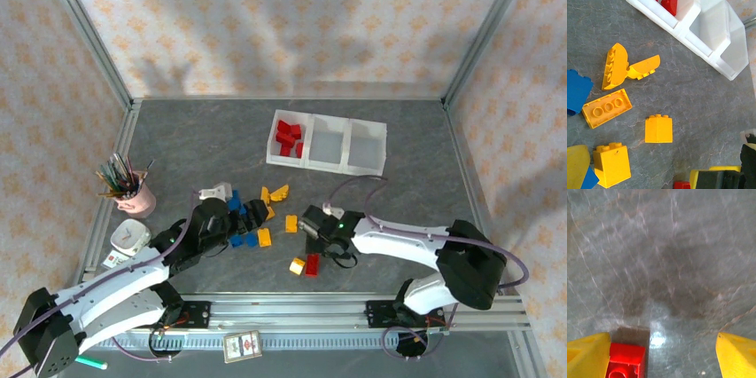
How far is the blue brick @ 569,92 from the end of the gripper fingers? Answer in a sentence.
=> I estimate 4.9 inches.
